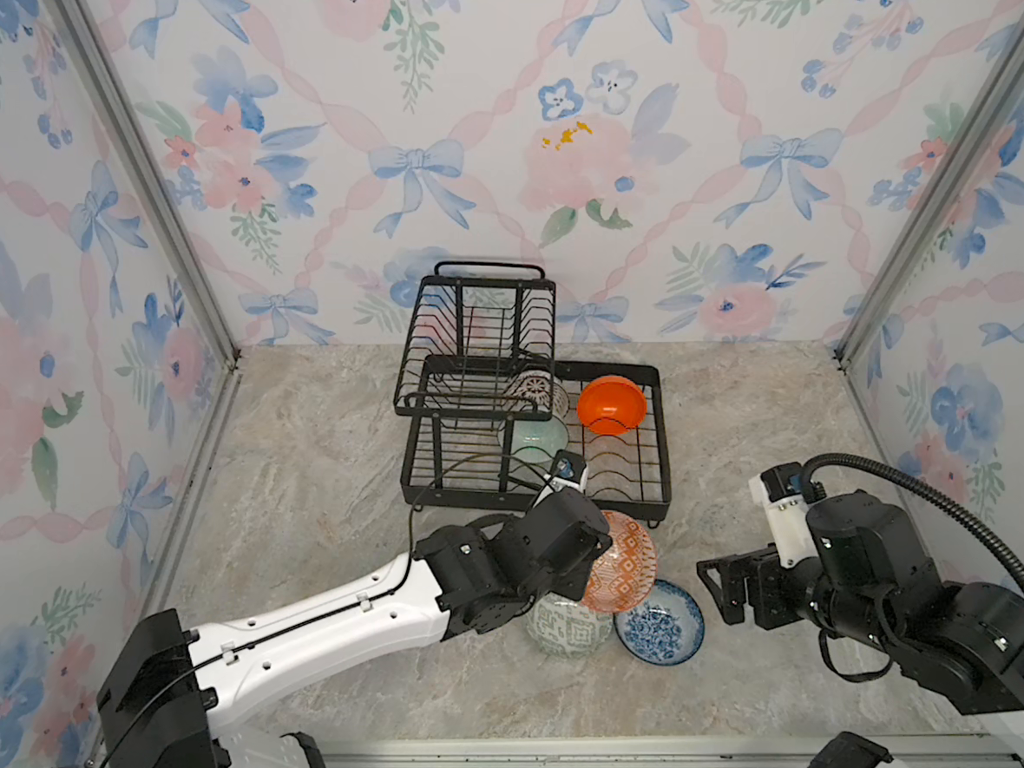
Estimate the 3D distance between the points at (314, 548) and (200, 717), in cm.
58.2
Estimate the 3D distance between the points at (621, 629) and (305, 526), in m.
0.492
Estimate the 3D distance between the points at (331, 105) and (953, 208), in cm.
94.4
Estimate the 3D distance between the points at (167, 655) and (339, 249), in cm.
80.4
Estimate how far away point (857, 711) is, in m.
0.831
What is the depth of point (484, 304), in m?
1.188
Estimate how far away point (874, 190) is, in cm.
101.8
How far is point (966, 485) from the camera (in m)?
0.956
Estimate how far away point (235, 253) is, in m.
1.093
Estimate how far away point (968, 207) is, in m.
0.960
